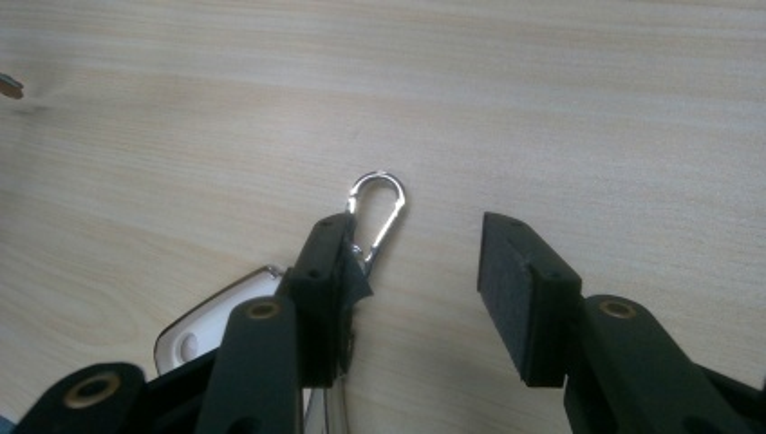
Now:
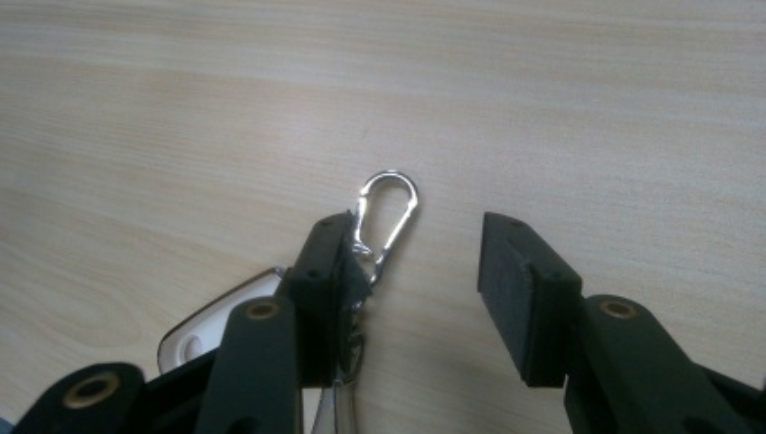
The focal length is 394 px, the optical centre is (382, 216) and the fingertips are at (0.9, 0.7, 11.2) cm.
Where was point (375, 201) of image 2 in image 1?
[364, 201]
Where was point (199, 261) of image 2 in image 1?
[193, 260]
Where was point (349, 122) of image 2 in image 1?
[339, 124]
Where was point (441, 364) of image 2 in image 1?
[430, 358]
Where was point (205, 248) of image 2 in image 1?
[199, 248]
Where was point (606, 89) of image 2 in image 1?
[585, 92]
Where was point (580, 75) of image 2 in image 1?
[561, 78]
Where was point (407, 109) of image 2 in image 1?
[396, 112]
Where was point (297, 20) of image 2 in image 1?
[290, 26]
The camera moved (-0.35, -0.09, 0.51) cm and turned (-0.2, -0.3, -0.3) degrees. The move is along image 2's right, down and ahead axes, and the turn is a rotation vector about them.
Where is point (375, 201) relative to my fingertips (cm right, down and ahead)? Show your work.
In image 1: (364, 201)
Lens distortion: small
With the camera's turn undone = (364, 201) rotated by (0.2, 0.3, 0.3) degrees = (366, 200)
Parallax in x = 366 − 375 = -9 px, too small to triangulate
Depth by eye ≈ 15.8 cm
Right of the camera = (x − centre x) × depth / focal length = (375 − 382) × 15.8 / 394 = -0.3 cm
Down from the camera = (y − centre y) × depth / focal length = (201 − 216) × 15.8 / 394 = -0.6 cm
Offset = (right, down, depth) − fingertips = (-0.3, -0.6, 15.8) − (0.9, 0.7, 11.2) = (-1.2, -1.3, 4.6) cm
Is that point where the fingertips would close? no
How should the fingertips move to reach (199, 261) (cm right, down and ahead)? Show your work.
In image 1: (193, 260)
Lens distortion: small
With the camera's turn undone = (193, 260) rotated by (0.2, 0.3, 0.3) degrees = (195, 258)
Parallax in x = 195 − 199 = -4 px, too small to triangulate
Depth by eye ≈ 18.3 cm
Right of the camera = (x − centre x) × depth / focal length = (199 − 382) × 18.3 / 394 = -8.5 cm
Down from the camera = (y − centre y) × depth / focal length = (261 − 216) × 18.3 / 394 = 2.1 cm
Offset = (right, down, depth) − fingertips = (-8.5, 2.1, 18.3) − (0.9, 0.7, 11.2) = (-9.4, 1.4, 7.1) cm
Is that point where the fingertips would close? no
